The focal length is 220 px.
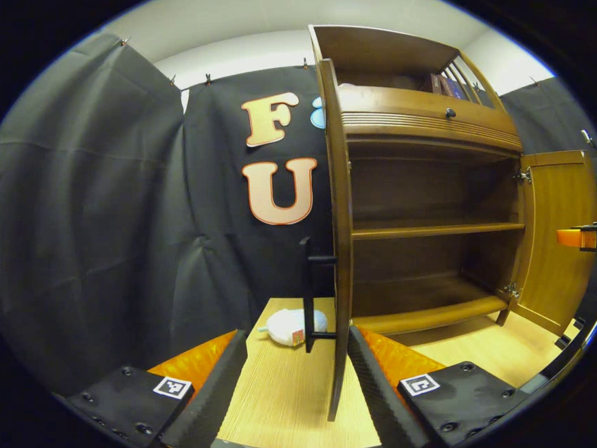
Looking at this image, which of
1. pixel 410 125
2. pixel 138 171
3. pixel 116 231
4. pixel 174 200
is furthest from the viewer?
pixel 174 200

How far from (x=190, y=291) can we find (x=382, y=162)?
97.5cm

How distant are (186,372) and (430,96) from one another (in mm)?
645

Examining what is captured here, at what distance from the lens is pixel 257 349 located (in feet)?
1.764

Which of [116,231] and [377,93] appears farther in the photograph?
[116,231]

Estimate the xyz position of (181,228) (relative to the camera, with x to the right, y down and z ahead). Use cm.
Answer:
(-51.8, 2.0, 86.7)

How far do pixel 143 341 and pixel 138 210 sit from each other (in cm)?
56.1

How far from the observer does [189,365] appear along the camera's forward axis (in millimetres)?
81

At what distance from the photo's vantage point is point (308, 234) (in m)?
0.947

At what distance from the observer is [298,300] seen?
926 millimetres

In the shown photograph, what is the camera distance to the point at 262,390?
37.4 centimetres

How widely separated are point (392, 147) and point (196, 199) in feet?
2.838

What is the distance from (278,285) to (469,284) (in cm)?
85.8

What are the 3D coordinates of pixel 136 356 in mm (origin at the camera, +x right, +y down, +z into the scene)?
(-579, 530, 470)

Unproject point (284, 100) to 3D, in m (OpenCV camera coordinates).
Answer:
(-0.063, -0.689, 0.913)

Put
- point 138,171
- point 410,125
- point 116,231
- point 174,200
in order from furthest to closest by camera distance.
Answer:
1. point 174,200
2. point 138,171
3. point 116,231
4. point 410,125

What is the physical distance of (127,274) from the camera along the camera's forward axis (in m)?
0.555

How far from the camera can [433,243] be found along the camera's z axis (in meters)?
0.720

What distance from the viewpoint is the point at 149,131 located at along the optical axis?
71.0 cm

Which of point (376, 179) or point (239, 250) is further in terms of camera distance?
point (239, 250)

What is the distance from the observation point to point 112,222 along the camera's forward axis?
0.519 meters

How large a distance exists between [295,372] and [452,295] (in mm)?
590

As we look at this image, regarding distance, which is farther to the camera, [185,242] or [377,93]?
[185,242]
